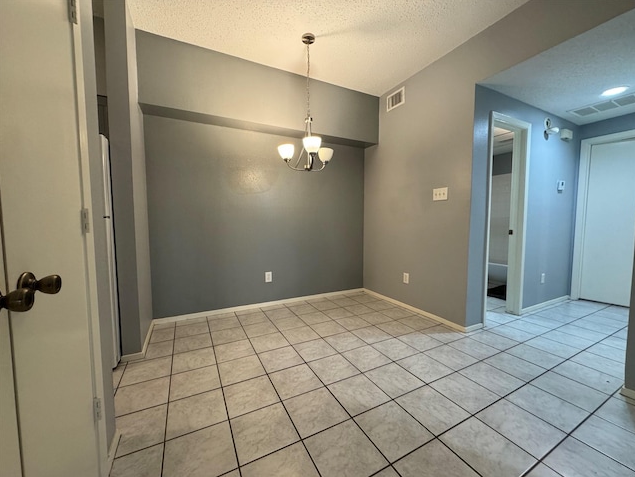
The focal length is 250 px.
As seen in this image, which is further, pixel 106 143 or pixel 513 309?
pixel 513 309

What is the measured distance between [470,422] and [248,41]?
11.5ft

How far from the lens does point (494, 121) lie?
2.60m

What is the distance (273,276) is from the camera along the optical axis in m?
3.36

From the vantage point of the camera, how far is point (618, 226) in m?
3.23

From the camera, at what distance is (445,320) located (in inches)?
108

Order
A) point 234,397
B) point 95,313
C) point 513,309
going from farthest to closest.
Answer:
point 513,309
point 234,397
point 95,313

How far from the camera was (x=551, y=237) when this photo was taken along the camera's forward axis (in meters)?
3.30

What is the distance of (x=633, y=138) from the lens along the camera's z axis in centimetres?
308

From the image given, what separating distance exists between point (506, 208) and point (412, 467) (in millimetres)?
5139

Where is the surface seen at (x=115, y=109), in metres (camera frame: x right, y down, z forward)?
(-1.56, -1.00, 1.93)

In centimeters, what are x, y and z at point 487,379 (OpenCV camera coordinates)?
(124, 103, 181)

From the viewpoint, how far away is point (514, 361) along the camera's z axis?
6.71ft

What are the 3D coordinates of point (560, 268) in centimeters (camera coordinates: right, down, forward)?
(341, 42, 347)

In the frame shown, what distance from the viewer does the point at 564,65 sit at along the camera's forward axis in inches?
81.5

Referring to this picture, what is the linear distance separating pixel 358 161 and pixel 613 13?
2.61m

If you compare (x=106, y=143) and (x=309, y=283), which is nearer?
(x=106, y=143)

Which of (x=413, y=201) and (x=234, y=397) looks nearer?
(x=234, y=397)

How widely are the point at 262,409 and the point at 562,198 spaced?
14.4ft

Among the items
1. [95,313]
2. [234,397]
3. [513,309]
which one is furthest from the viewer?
[513,309]

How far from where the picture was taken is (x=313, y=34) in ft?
7.61

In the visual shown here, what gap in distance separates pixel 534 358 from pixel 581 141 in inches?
130

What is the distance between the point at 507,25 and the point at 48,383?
3.53 meters
